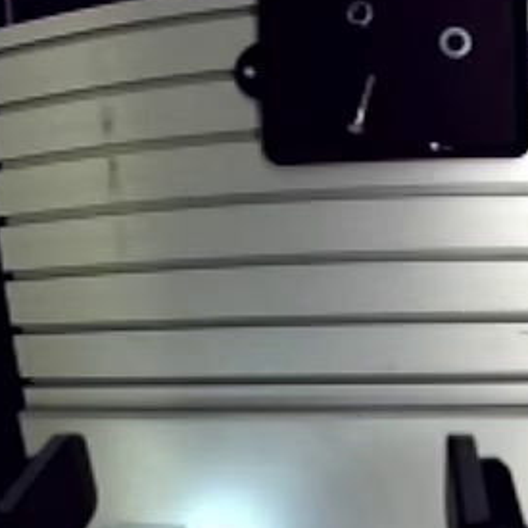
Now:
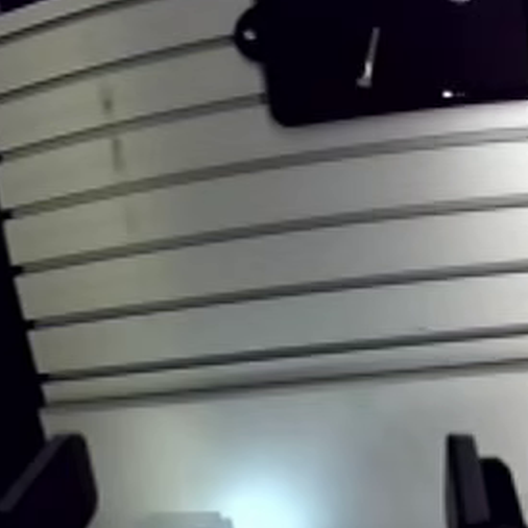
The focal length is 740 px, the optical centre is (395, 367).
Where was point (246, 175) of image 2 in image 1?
[235, 207]
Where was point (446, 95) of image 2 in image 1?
[433, 147]
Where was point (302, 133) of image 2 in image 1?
[292, 172]
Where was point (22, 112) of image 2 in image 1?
[24, 123]
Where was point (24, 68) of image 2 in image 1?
[30, 80]
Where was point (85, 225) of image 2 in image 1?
[77, 240]
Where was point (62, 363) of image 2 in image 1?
[45, 370]
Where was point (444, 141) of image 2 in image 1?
[429, 191]
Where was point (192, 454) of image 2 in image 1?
[163, 468]
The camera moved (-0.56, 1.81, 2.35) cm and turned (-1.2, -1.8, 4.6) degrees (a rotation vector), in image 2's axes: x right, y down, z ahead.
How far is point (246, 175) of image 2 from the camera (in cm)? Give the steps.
Same point in image 1: (235, 207)
Lens distortion: too large to triangulate
Depth by eye ≈ 54.0 cm
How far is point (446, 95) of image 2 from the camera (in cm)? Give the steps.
Same point in image 1: (433, 147)
Lens distortion: too large to triangulate
Depth by eye ≈ 50.2 cm
